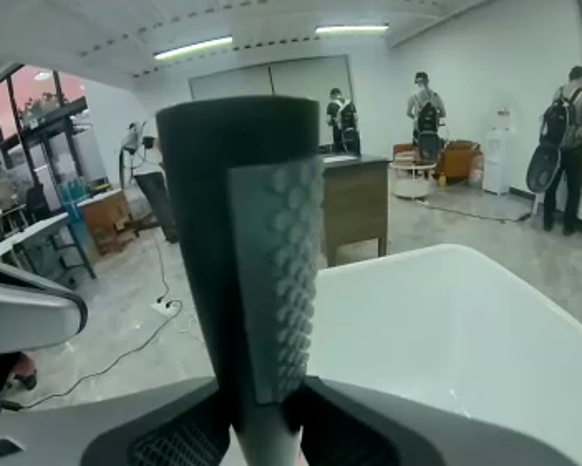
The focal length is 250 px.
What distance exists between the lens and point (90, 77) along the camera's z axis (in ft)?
10.08

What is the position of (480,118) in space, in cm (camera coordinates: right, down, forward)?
(288.5, -178.2, 323.7)

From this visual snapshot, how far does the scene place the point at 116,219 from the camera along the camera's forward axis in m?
2.99

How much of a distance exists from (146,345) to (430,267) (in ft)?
5.22

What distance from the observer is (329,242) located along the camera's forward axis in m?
1.75

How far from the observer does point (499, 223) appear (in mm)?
2257

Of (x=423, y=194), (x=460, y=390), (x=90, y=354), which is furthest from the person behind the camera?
(x=423, y=194)

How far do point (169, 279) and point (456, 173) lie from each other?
4207 millimetres

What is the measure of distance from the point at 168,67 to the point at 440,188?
220.03 inches

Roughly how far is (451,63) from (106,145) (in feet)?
22.76

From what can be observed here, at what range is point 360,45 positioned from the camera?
4682mm

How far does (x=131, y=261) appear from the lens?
2.58 metres

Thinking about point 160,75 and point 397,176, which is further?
point 160,75

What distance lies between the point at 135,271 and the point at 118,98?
4497 mm

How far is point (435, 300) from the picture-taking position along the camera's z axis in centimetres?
79.0

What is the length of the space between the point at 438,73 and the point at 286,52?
9.738 feet

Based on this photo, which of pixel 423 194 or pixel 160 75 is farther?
pixel 160 75

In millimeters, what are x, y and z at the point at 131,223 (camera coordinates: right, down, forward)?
(-2537, -197, 3574)

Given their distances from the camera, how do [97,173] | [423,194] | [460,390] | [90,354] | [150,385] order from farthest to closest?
[97,173]
[423,194]
[90,354]
[150,385]
[460,390]

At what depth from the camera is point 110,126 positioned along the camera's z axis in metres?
4.64

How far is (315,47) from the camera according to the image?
184.46 inches

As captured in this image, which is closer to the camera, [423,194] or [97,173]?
[423,194]

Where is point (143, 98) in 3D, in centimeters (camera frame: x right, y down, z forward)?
(-308.8, -294.8, 456.8)
